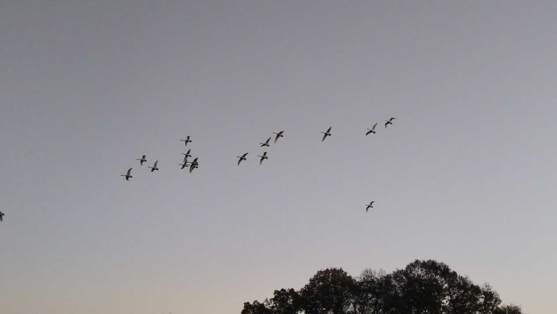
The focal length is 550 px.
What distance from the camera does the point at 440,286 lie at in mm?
57689

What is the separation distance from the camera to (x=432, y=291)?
188 ft

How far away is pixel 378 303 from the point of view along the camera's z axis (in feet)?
201

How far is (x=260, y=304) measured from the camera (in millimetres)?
64084

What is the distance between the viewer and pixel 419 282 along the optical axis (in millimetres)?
58107

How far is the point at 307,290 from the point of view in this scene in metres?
62.7

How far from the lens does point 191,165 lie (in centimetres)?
3531

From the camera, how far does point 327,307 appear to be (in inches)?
2434
